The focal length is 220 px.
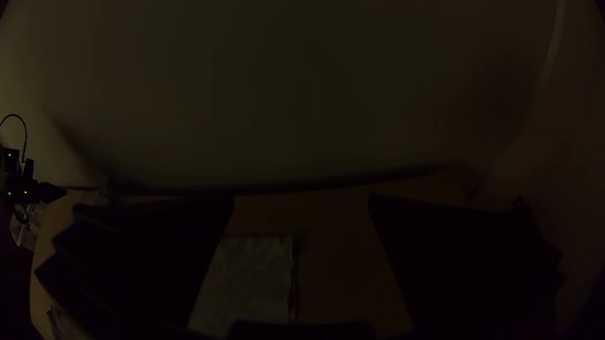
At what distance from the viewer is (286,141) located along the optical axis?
0.988ft

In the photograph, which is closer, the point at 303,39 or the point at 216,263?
the point at 303,39

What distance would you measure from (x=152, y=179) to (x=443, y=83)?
52.6 centimetres

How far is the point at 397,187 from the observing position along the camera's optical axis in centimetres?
32.1

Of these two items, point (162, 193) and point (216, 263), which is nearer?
point (216, 263)

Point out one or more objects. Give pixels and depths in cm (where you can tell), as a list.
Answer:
- shirt [253, 277]: 24.3 cm
- looped cable [24, 125]
- pale wall [302, 94]: 24.8 cm

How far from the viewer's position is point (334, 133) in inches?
11.68

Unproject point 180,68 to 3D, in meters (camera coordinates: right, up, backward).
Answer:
(-0.137, 0.085, -0.207)

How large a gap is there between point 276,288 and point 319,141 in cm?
21.0

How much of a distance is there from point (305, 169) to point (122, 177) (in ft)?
1.319

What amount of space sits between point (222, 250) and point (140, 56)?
28.1 cm

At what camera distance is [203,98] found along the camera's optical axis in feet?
0.788

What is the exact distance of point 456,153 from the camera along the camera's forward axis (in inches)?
14.06

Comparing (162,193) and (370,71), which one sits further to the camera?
(162,193)

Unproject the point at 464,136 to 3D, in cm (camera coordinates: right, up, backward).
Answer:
(30.9, 1.3, -32.5)

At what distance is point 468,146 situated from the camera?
347mm

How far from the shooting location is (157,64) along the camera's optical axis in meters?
0.198

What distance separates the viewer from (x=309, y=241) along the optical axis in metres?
0.276
